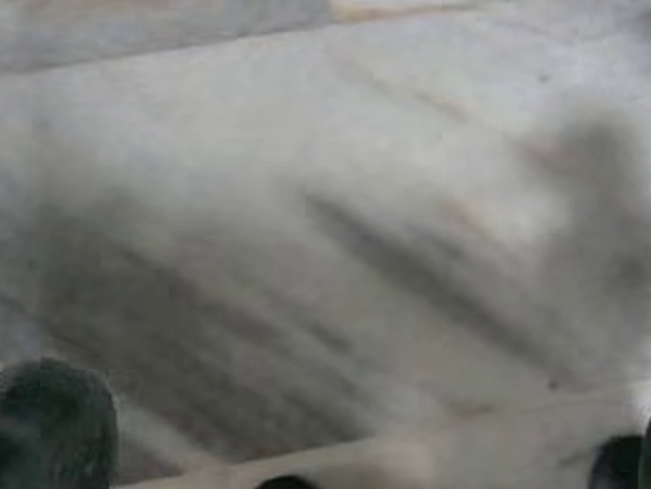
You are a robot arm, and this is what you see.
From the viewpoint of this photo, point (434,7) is 0.691 meters away.
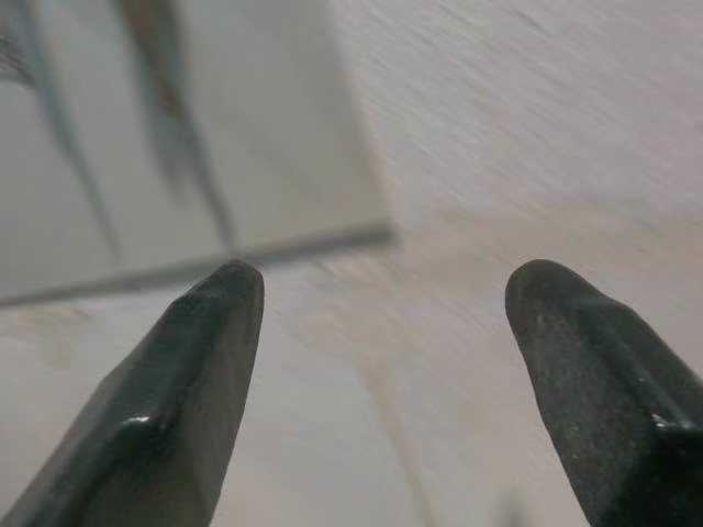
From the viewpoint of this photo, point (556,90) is 0.125 meters away.
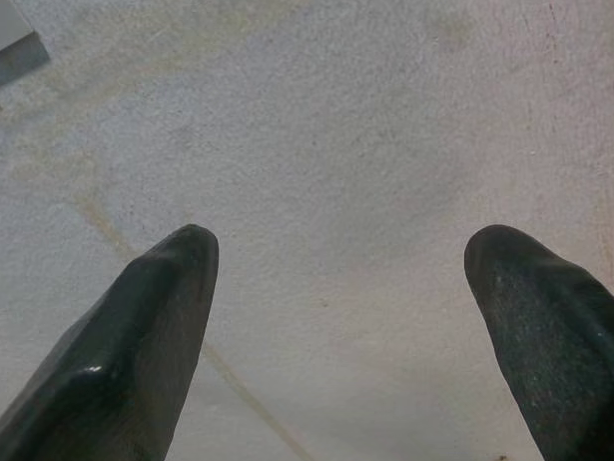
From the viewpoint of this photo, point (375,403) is 0.269 meters away.
